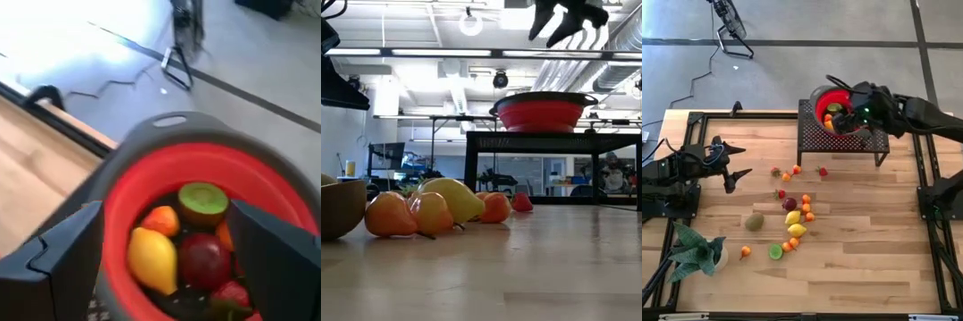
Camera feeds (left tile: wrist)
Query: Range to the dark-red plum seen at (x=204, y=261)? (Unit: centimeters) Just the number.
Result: 24
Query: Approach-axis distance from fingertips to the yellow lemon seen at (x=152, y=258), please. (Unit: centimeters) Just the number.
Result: 11
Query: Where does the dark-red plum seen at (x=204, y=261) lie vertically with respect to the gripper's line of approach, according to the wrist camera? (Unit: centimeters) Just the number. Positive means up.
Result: -11
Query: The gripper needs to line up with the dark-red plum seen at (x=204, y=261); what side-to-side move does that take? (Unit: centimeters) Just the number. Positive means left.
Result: -4
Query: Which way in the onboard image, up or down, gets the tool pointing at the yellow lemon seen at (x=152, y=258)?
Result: down
